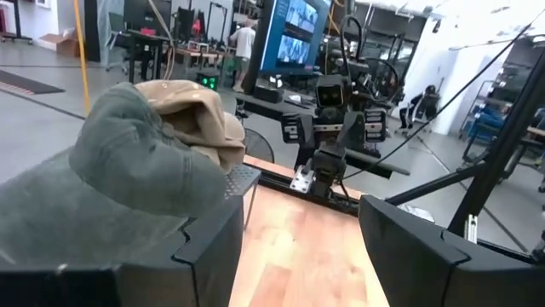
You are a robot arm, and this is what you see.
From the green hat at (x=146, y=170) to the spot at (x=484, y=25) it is 608.0 cm.
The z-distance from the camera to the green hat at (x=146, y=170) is 29.0 cm.
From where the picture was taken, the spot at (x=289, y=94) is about 147.2 cm away.
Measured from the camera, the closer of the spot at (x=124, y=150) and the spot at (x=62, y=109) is the spot at (x=124, y=150).
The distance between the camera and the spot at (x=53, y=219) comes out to 24.2 cm.
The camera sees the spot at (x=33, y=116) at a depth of 257.1 cm.
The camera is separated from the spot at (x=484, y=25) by 459.8 cm.
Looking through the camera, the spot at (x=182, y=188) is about 31.3 cm away.
